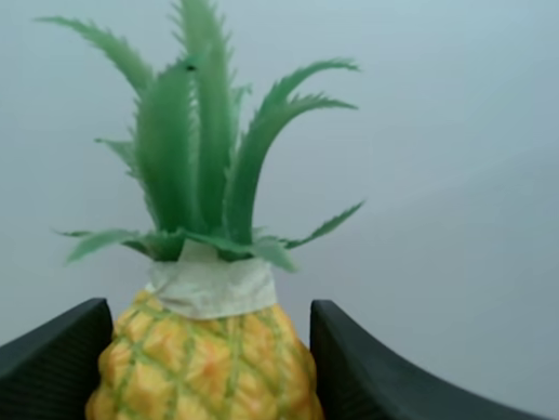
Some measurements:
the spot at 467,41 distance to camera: 298 mm
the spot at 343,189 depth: 340 mm
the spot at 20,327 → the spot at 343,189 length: 347 mm
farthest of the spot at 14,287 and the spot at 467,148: the spot at 14,287
